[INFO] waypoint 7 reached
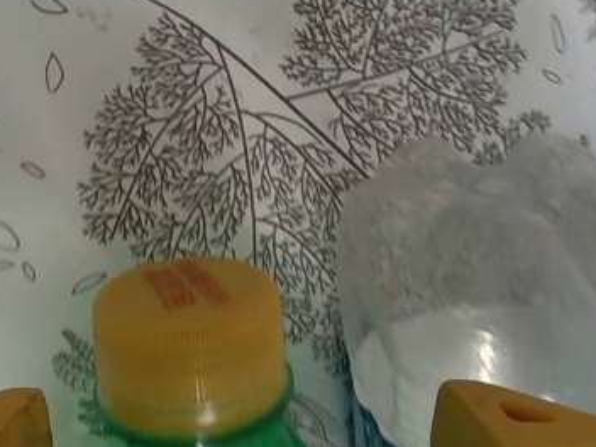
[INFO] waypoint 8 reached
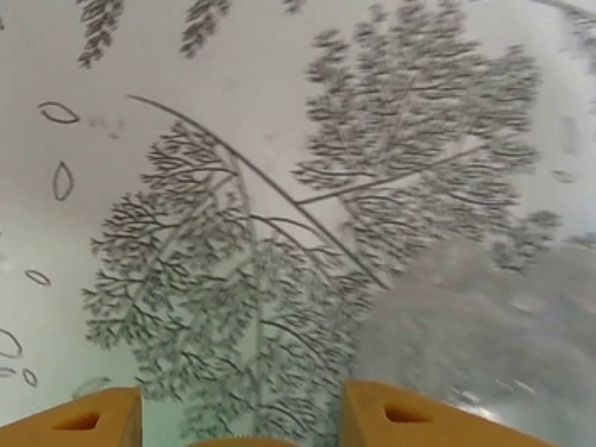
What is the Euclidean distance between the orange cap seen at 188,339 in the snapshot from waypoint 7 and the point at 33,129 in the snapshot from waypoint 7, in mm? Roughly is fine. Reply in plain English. I'd say 53 mm.
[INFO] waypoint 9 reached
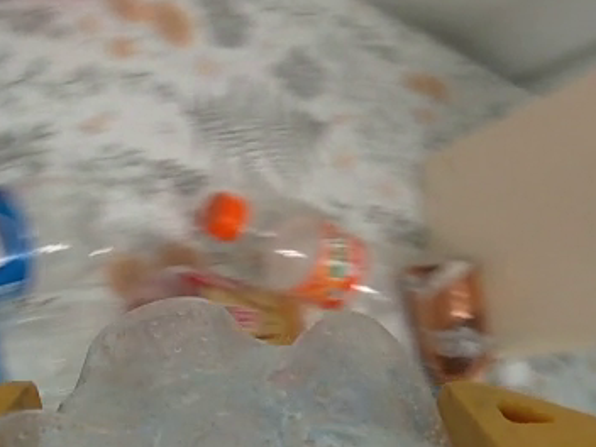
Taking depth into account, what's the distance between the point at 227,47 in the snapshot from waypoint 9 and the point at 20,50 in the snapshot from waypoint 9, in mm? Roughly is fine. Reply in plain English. About 182 mm.
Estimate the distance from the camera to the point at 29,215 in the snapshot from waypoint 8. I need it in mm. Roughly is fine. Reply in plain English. The point at 29,215 in the snapshot from waypoint 8 sits about 114 mm away.
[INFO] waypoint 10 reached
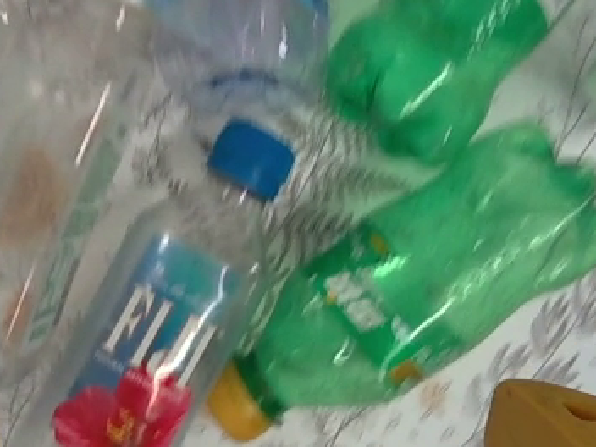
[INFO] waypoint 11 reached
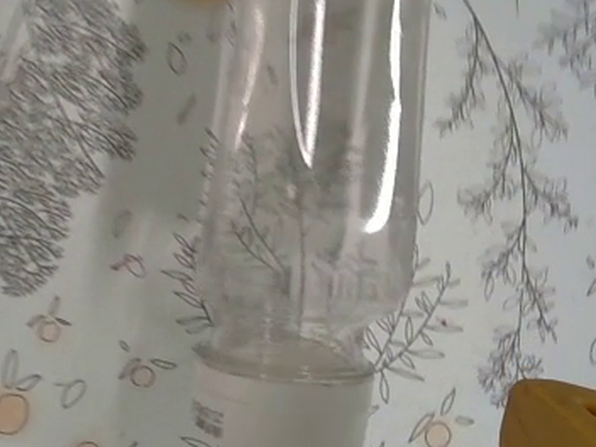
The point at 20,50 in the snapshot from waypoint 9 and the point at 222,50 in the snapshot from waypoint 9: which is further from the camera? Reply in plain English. The more distant is the point at 222,50 in the snapshot from waypoint 9.
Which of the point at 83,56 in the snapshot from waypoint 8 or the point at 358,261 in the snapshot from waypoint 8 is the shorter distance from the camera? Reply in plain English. I'd say the point at 83,56 in the snapshot from waypoint 8.
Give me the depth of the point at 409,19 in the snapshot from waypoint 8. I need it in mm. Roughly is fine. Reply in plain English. Roughly 132 mm from the viewpoint.
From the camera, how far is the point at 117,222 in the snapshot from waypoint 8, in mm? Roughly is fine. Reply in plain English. 121 mm, roughly.
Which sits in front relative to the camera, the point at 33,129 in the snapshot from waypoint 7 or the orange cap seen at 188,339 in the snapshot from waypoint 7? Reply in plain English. The orange cap seen at 188,339 in the snapshot from waypoint 7, I think.
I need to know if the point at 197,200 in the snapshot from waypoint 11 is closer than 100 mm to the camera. no
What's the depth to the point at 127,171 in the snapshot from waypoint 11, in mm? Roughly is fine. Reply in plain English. It's about 183 mm away.
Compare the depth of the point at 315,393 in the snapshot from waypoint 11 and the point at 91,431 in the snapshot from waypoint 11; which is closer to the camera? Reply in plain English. The point at 315,393 in the snapshot from waypoint 11 is closest.
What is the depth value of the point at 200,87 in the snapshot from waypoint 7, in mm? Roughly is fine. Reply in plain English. The point at 200,87 in the snapshot from waypoint 7 sits about 127 mm away.
